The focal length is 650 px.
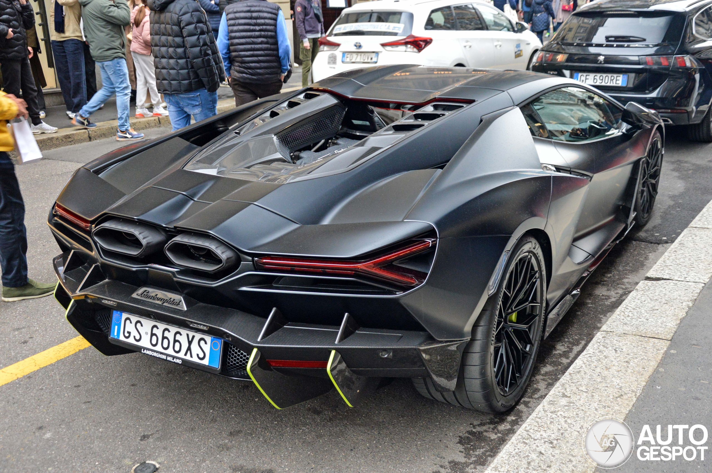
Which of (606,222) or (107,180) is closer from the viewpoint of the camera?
(107,180)

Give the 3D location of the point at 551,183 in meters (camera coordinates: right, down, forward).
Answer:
(0.85, -0.23, 2.81)

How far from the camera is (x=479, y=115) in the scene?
2.85 m

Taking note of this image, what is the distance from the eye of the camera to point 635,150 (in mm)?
3988

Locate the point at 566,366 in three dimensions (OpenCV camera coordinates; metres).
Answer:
(1.00, 0.62, 3.07)

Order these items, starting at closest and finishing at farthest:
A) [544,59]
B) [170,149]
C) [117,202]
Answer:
[117,202]
[170,149]
[544,59]

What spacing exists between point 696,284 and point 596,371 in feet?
4.10

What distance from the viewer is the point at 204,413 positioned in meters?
2.73

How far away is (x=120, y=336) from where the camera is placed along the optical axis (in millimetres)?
2553

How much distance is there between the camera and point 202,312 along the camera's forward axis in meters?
2.30

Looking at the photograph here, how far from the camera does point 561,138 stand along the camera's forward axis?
332 centimetres

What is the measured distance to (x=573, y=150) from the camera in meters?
3.32

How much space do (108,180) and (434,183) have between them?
59.2 inches

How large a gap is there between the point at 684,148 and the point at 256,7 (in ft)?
15.7

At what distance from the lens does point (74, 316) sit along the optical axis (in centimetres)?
267

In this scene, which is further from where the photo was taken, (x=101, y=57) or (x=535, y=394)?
(x=101, y=57)

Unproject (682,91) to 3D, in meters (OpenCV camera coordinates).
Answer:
(3.22, -1.44, 6.39)

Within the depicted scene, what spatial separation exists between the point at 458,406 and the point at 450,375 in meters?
0.47

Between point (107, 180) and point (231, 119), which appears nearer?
point (107, 180)

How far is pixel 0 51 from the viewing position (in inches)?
288

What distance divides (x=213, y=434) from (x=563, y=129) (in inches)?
90.3

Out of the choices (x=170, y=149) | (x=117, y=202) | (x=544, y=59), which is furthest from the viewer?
(x=544, y=59)

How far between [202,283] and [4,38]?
6.51 meters
